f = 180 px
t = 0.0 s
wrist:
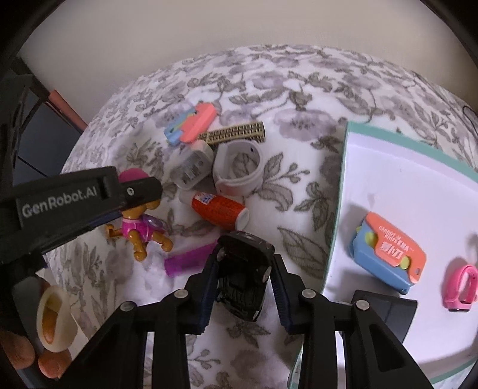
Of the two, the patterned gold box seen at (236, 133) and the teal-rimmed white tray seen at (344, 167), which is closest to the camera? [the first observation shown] The closer one is the teal-rimmed white tray.
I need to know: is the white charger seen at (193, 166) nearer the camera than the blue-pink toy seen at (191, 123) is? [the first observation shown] yes
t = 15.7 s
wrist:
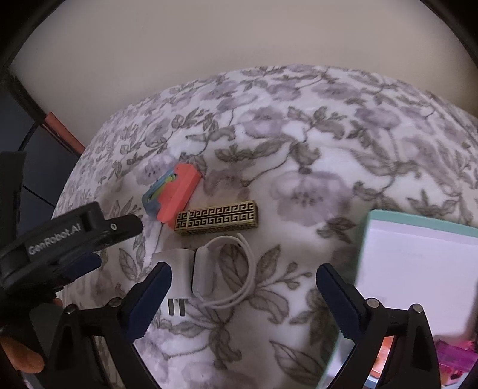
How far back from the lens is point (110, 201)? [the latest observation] Estimated at 254 mm.
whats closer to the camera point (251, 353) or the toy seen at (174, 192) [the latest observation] Point (251, 353) is closest.
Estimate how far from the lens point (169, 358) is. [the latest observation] I'd say 126 mm.
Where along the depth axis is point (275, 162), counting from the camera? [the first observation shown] Roughly 179 mm.
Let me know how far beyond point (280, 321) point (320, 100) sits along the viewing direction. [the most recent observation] It's 81 mm farther away.
